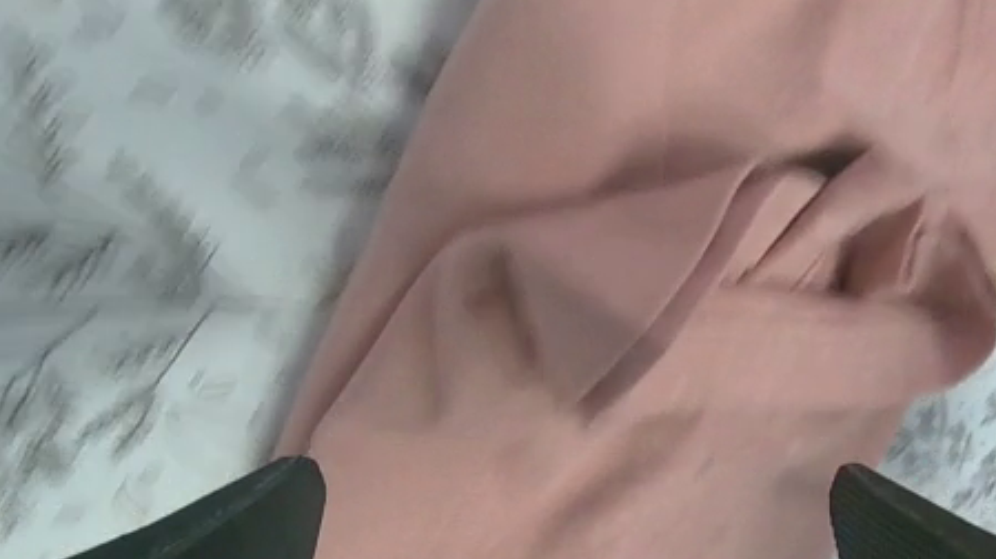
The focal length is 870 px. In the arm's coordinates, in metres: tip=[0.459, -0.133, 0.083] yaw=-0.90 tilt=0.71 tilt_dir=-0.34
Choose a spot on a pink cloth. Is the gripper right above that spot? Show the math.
Pink cloth: pixel (768, 78)
Spot straight below the gripper: (430, 362)
Error right in the picture ≈ 0.106 m
Error up in the picture ≈ 0.045 m
Picture right, in the arm's axes = (cos(yaw), sin(yaw)) = (cos(-0.90), sin(-0.90)) = (0.622, -0.783)
Picture up, in the arm's axes = (-sin(yaw), cos(yaw)) = (0.783, 0.622)
Move = error right × picture right + error up × picture up = 0.106 × (0.622, -0.783) + 0.045 × (0.783, 0.622) = (0.101, -0.055) m
Goal = tip + move = (0.459, -0.133) + (0.101, -0.055) = (0.560, -0.188) m
Distance to move = √(0.101² + (-0.055)²) = 0.115 m
Lined up (within 0.02 m)? 0.115 ≥ 0.02, so no
